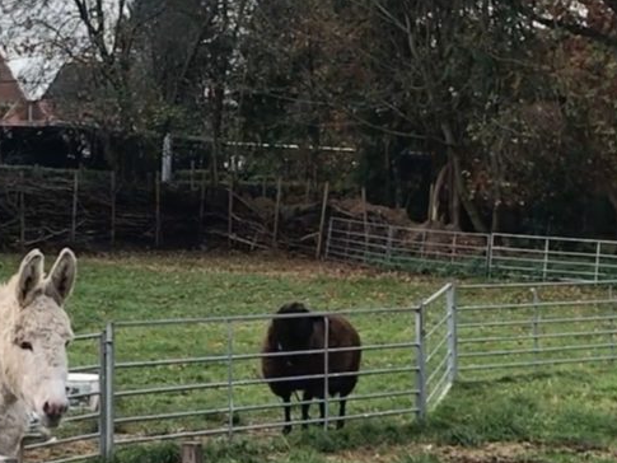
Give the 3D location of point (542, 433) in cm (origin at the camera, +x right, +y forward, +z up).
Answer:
(173, 1155, -151)

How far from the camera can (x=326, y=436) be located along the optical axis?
10.9m

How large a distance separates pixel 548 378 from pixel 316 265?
1518 centimetres

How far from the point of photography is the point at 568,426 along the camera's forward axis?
11795 mm

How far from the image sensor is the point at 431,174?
32.8 m

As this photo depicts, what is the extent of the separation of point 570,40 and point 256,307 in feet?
40.4

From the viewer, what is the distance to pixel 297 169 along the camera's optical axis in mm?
32597

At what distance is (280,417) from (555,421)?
6.94ft

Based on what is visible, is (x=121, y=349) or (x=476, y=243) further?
(x=476, y=243)

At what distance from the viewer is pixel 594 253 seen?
28.5 m

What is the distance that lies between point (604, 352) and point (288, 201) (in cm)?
1684

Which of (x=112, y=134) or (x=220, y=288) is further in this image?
(x=112, y=134)

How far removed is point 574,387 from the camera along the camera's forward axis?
14.1 metres

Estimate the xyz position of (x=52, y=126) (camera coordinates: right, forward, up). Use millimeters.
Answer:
(-5953, 34833, 2456)

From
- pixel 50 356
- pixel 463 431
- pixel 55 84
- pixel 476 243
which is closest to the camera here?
pixel 50 356

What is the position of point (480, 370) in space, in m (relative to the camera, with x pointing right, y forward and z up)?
(1.64, 14.85, -1.35)

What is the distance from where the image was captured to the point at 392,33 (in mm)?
29678

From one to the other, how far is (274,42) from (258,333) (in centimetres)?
1591

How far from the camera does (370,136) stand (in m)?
31.4

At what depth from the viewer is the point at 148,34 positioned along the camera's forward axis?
33.3 metres

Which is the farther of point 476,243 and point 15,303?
point 476,243

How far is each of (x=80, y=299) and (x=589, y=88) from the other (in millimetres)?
13074

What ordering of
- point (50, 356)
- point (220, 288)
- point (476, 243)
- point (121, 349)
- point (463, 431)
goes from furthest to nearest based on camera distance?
point (476, 243), point (220, 288), point (121, 349), point (463, 431), point (50, 356)
